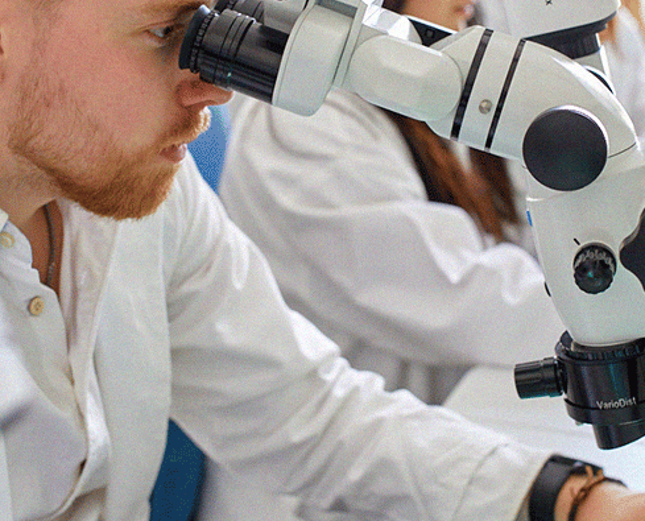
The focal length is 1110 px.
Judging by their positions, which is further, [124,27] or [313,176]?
[313,176]

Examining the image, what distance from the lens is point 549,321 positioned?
1447 mm

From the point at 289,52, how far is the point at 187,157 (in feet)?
1.95

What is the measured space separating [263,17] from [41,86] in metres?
0.27

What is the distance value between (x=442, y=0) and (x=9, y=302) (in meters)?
0.96

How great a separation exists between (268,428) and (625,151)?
0.64m

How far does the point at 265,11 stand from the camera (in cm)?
66

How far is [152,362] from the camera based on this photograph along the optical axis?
1.12 metres

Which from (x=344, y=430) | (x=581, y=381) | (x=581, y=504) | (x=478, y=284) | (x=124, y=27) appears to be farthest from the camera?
(x=478, y=284)

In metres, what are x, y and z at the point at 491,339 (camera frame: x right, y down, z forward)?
(0.23, 0.11, 1.48)

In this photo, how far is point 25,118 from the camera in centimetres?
87

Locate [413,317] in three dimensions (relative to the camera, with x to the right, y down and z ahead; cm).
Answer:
(12, 8, 151)

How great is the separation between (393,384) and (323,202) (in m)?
0.28

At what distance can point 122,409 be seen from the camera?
1097mm

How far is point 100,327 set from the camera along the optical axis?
3.47ft

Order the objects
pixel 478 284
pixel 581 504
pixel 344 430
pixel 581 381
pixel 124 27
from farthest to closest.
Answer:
pixel 478 284 > pixel 344 430 > pixel 581 504 > pixel 124 27 > pixel 581 381

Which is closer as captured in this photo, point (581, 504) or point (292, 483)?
point (581, 504)

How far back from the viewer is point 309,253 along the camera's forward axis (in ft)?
5.15

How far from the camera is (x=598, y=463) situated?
1.12 m

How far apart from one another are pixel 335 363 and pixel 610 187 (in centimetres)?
61

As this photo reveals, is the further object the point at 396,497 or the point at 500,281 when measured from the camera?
the point at 500,281

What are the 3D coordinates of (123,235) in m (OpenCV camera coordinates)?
(-0.19, -0.02, 1.08)

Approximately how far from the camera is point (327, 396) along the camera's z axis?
117 centimetres
